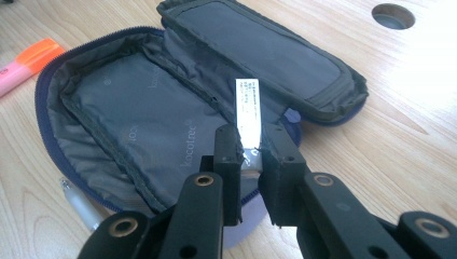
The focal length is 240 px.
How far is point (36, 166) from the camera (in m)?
0.202
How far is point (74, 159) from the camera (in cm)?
17.5
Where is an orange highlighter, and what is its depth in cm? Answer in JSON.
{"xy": [40, 53], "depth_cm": 24.8}
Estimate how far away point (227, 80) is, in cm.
21.4
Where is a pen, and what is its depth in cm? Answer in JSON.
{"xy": [91, 217], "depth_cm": 17.6}
